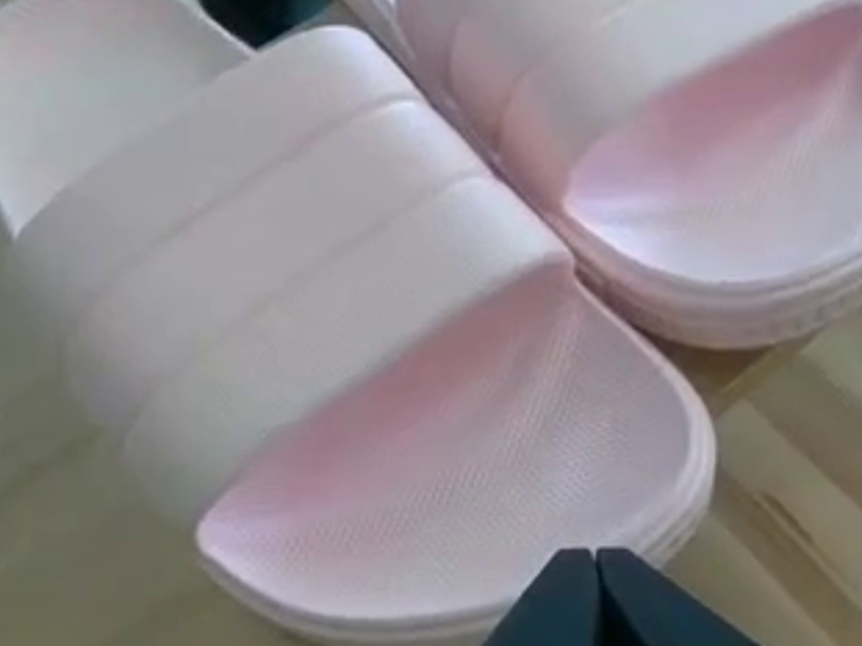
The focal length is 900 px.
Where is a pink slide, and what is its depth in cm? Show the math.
Pixel: (372, 392)
Edge pixels: (131, 464), (476, 156)
Size in pixels = √((476 − 131)² + (464 − 156)²) = 462 px
Physical size ≈ 8.9 cm
Depth = focal length × physical size / size in pixels = 900 × 8.9 / 462 = 17.3 cm
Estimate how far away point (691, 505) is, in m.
0.162
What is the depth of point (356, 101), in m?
0.176
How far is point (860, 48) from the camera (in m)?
0.208
